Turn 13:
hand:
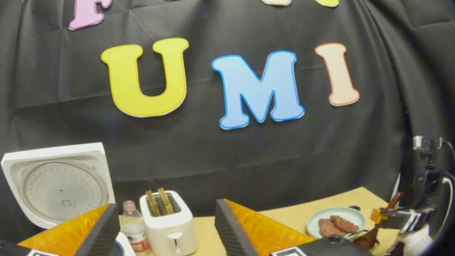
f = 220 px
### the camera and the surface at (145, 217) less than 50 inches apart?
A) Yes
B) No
A) Yes

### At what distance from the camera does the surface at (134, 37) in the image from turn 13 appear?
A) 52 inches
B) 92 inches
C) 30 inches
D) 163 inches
C) 30 inches

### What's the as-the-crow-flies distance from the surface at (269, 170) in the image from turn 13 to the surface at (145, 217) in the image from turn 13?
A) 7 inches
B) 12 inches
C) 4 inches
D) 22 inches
D) 22 inches

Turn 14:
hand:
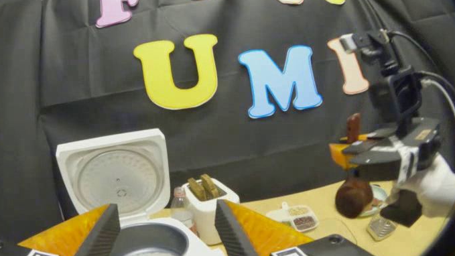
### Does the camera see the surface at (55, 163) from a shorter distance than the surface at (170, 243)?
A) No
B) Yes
A) No

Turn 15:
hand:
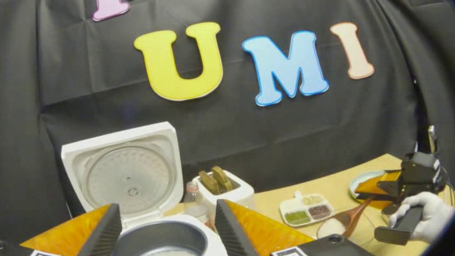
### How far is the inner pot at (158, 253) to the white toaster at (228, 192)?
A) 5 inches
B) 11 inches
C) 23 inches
B) 11 inches

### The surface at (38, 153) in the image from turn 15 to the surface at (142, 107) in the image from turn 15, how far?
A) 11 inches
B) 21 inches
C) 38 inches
B) 21 inches

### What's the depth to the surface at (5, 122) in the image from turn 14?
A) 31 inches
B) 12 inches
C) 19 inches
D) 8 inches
C) 19 inches

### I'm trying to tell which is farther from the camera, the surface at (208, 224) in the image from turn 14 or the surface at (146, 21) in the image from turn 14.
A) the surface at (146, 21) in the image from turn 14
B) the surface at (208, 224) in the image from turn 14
A) the surface at (146, 21) in the image from turn 14

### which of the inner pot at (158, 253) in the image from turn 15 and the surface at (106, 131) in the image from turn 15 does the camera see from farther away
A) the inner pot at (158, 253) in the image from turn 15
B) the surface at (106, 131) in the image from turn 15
B) the surface at (106, 131) in the image from turn 15

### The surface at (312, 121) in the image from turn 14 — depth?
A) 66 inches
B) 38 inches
B) 38 inches

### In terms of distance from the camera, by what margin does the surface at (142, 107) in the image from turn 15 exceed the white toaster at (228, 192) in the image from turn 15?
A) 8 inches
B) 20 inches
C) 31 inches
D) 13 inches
A) 8 inches

